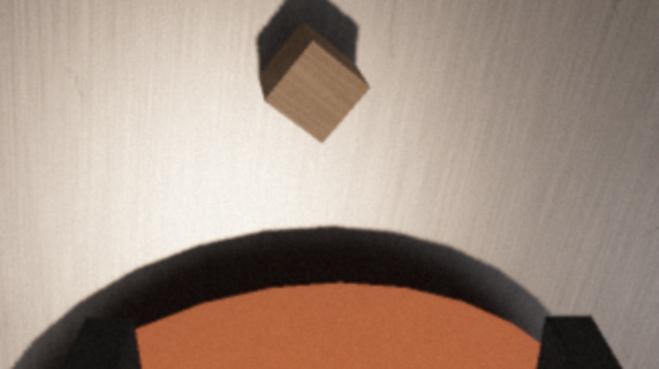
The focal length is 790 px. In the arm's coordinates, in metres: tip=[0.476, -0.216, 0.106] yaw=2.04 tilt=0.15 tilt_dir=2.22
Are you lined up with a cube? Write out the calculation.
Cube: at (313, 84)
Where the gripper would land: (271, 105)
Error right in the image ≈ 0.010 m
Error up in the image ≈ 0.014 m
Image right, in the arm's axes = (cos(yaw), sin(yaw)) = (cos(2.04), sin(2.04)) = (-0.452, 0.892)
Image up, in the arm's axes = (-sin(yaw), cos(yaw)) = (-0.892, -0.452)
Move = error right × image right + error up × image up = 0.010 × (-0.452, 0.892) + 0.014 × (-0.892, -0.452) = (-0.017, 0.003) m
New position = tip + move = (0.476, -0.216) + (-0.017, 0.003) = (0.459, -0.213) m
Length of the move = √((-0.017)² + 0.003²) = 0.017 m
Lined up (within 0.02 m)? 0.017 < 0.02, so yes
